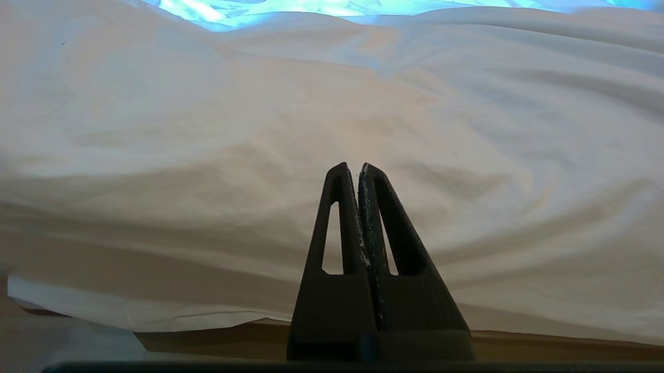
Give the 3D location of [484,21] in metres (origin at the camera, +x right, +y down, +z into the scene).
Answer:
(0.190, -0.212, 0.429)

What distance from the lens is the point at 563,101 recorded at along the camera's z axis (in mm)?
318

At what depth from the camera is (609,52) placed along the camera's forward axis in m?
0.35

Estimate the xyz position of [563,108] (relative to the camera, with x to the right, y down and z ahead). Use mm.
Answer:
(213, -74, 313)

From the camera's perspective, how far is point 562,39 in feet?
1.23

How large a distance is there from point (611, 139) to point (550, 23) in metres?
0.18

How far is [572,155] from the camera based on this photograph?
0.28 meters

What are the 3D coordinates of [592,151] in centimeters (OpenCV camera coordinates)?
(22.1, -3.1, 28.9)

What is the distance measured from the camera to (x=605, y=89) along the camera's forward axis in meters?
0.32

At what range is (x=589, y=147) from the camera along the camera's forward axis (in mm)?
290

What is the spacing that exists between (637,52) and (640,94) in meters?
0.06

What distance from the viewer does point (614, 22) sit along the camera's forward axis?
1.191 ft

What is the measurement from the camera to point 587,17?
0.38 metres

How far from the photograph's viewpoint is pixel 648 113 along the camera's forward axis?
0.30m
